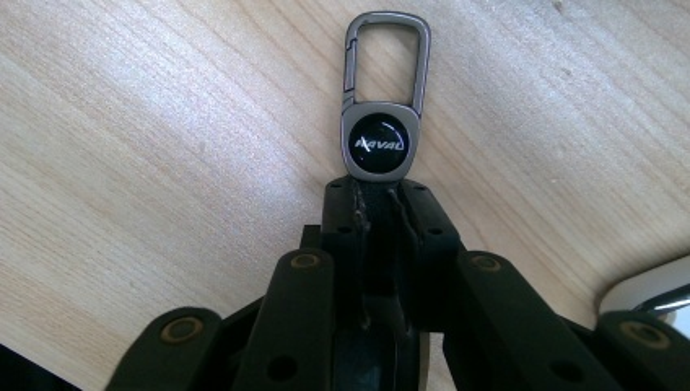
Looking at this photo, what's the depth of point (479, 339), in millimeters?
60
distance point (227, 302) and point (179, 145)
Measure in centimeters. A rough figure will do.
5
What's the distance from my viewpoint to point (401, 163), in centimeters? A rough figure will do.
8
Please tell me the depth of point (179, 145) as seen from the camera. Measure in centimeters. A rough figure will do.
10
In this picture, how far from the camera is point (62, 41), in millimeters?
95
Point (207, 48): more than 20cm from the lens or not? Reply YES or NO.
NO
